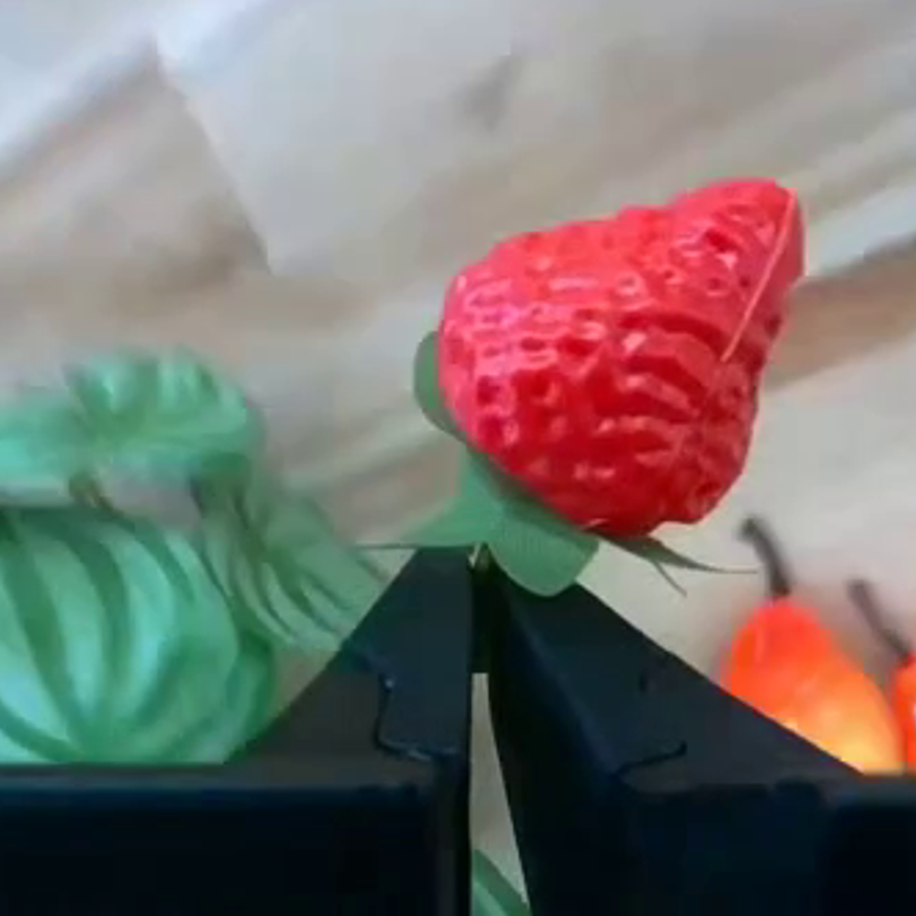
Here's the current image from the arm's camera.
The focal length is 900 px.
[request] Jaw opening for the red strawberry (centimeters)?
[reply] That'd be about 3.1 cm.
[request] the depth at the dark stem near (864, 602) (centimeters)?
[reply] It's roughly 16.2 cm from the lens.
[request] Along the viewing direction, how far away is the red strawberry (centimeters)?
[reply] About 7.8 cm.
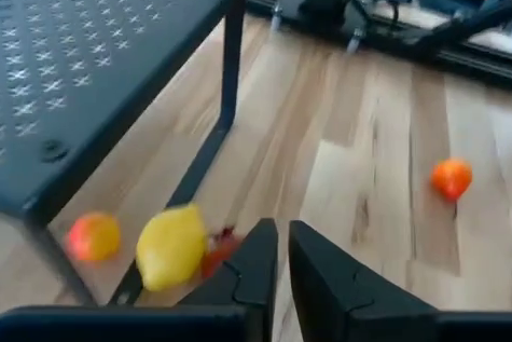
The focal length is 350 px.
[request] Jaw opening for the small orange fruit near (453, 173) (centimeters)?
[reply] That'd be about 3.1 cm.
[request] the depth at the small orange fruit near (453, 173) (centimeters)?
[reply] It's roughly 30.5 cm from the lens.
